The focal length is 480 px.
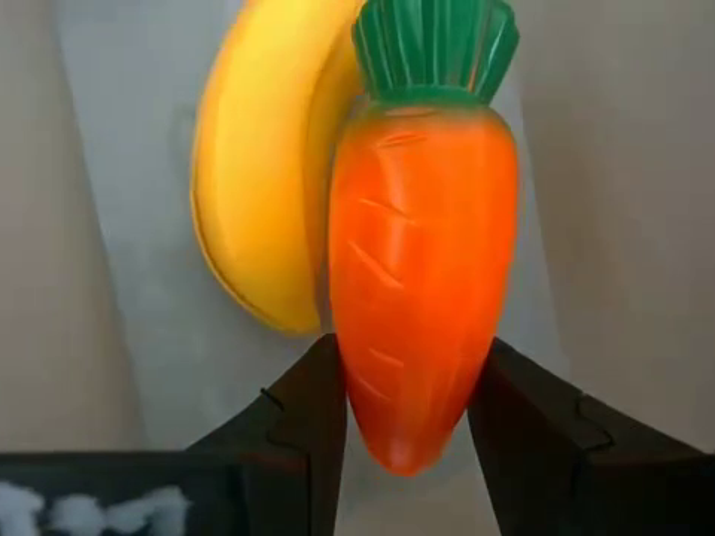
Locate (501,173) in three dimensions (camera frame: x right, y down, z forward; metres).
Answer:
(0.025, -0.016, 0.082)

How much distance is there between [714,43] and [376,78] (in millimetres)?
155

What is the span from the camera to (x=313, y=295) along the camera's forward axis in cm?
12.2

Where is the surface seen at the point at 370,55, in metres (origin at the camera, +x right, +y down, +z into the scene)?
(0.002, -0.038, 0.086)

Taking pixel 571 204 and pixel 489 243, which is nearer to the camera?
pixel 489 243

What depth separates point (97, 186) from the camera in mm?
133

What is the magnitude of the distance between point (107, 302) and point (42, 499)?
11.1 cm

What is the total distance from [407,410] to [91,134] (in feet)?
0.38

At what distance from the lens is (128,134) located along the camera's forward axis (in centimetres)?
13.7

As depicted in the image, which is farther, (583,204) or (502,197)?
(583,204)

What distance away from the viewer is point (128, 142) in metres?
0.14

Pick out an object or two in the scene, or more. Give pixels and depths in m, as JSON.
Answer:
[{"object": "carrot", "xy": [419, 283], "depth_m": 0.081}]

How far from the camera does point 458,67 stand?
8.2 centimetres

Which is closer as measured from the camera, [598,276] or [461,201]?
[461,201]

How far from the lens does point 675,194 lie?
0.17 meters

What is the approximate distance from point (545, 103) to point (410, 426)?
12.3 centimetres

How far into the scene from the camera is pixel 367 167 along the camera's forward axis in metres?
0.08

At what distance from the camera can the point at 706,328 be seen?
0.17 m
